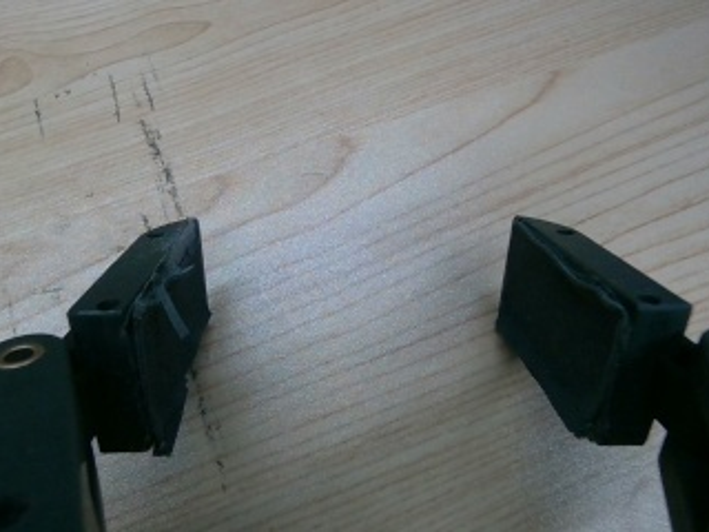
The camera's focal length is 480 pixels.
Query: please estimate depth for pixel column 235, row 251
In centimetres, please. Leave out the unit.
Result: 11.5
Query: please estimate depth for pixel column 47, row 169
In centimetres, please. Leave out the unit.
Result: 12.2
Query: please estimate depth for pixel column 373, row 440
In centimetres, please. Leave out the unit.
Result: 9.8
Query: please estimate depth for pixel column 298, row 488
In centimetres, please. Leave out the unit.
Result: 9.3
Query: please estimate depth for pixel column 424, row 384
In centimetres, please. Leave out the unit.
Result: 10.4
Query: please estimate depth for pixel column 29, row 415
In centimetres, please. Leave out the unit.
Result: 5.3
